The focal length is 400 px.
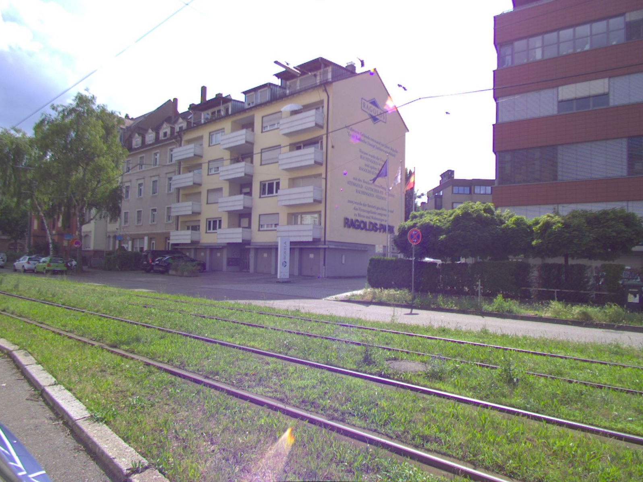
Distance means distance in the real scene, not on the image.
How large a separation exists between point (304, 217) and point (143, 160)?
2641 cm

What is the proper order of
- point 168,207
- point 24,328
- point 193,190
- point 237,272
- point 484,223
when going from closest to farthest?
point 24,328
point 484,223
point 237,272
point 193,190
point 168,207

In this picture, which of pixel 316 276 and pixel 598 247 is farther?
pixel 316 276

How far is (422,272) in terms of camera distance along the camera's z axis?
18691mm

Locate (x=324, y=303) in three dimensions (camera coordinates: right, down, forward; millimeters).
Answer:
(135, 2406, 15990)

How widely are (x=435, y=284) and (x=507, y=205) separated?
15721 mm

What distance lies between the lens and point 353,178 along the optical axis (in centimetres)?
3251

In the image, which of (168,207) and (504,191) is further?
(168,207)

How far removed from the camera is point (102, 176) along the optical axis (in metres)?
33.7

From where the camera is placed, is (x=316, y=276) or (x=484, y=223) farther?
(x=316, y=276)

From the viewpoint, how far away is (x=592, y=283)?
591 inches

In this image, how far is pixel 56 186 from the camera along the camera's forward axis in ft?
110

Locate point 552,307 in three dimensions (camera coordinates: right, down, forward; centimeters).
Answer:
(747, 210, 1295)

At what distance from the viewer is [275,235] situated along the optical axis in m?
33.4

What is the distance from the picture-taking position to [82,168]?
34062 millimetres

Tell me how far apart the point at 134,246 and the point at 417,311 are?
142 ft

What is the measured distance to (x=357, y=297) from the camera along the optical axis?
1681 cm

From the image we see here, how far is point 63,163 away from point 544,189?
1474 inches

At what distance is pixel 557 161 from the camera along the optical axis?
29.0 meters

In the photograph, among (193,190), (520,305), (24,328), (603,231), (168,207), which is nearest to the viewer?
(24,328)

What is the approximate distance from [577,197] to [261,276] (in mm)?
24389

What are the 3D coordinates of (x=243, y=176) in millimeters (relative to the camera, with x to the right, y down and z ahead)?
(-6735, -5418, 34691)

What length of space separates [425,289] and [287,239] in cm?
1464
